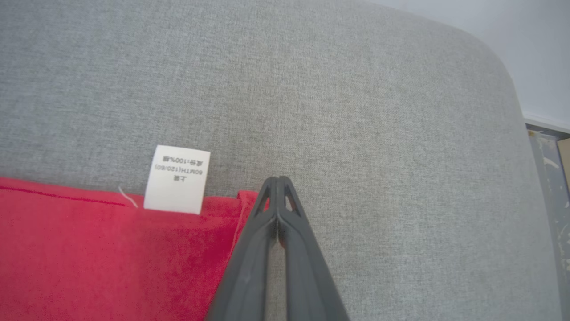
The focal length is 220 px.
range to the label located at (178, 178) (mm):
118
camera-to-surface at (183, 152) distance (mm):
122
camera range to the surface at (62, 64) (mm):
122
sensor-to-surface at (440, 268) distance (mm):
147
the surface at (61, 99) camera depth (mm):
117
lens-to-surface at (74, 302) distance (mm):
96
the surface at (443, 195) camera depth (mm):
161
